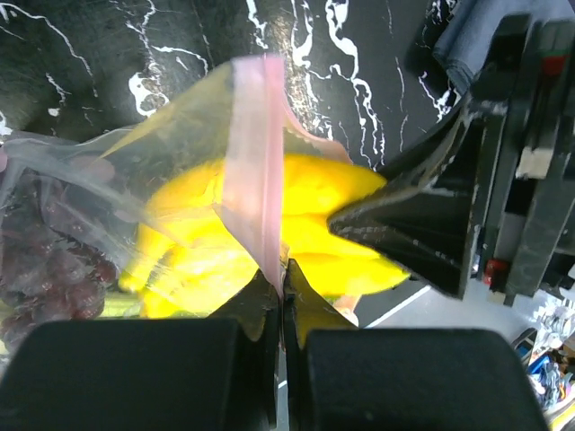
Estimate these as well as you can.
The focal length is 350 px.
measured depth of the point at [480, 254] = 14.8 cm
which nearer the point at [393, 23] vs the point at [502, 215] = the point at [502, 215]
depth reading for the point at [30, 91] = 21.8 cm
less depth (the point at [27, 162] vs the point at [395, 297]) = the point at [27, 162]
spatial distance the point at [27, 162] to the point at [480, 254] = 27.1 cm
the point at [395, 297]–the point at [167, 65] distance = 38.4 cm
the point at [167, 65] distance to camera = 24.9 cm
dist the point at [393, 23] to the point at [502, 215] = 27.2 cm
